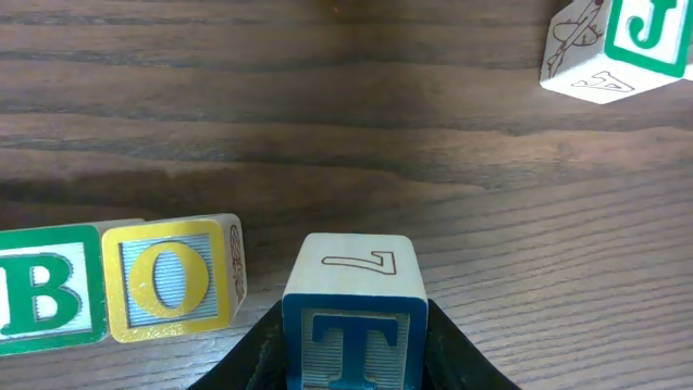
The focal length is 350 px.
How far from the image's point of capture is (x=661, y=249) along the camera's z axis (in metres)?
0.146

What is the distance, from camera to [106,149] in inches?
4.64

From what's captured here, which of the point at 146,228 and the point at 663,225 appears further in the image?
the point at 663,225

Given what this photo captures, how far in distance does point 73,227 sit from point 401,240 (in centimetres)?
8.6

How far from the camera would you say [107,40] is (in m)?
0.118

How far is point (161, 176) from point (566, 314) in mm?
161

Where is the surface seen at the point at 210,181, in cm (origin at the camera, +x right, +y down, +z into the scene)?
(-4.7, -0.4, 12.2)

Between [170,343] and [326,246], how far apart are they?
69 millimetres

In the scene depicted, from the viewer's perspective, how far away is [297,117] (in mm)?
126

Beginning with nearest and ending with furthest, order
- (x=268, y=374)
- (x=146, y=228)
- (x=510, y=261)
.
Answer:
(x=268, y=374), (x=146, y=228), (x=510, y=261)

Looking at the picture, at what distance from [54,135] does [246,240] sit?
2.81 inches

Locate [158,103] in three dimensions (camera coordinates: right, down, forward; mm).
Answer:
(-64, -31, 120)

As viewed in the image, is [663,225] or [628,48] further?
[663,225]

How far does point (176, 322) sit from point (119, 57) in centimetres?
9.0

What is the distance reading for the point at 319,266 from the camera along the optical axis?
0.284ft

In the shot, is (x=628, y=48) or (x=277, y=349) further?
(x=628, y=48)

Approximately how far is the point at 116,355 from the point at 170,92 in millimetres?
91

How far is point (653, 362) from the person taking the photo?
0.474ft

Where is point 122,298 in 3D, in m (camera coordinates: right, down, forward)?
(-0.057, 0.026, 0.090)

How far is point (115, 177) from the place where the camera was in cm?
11.8

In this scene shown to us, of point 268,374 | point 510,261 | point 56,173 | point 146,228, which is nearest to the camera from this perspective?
point 268,374

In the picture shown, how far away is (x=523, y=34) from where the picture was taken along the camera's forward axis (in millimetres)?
139

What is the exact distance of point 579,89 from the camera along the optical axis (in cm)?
13.3
